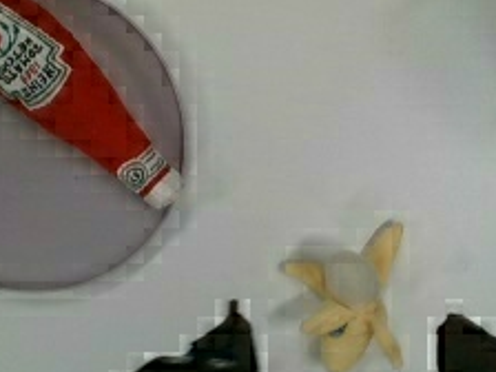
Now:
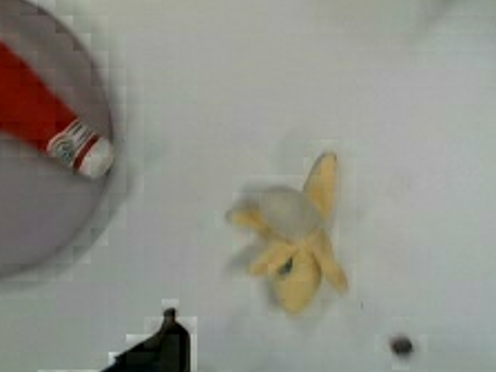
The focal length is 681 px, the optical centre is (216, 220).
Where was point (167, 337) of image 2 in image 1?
on the gripper
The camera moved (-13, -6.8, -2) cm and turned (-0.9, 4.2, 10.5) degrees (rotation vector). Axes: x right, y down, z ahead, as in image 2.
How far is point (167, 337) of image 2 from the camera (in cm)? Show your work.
Match in image 1: it moves with the camera, so can't triangulate
Depth by eye ≈ 14.5 cm
